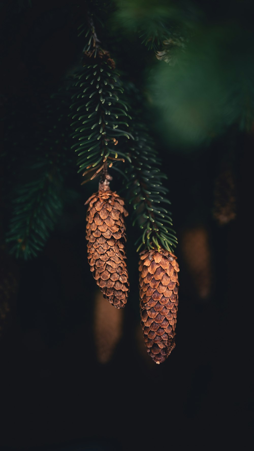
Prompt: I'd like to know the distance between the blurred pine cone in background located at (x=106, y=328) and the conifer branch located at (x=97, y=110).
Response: 24.6 cm.

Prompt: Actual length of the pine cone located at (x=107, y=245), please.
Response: 9.4 cm.

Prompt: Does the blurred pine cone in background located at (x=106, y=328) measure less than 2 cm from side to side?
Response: Nope.

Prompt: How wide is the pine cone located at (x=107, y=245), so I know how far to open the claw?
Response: 3.0 cm.

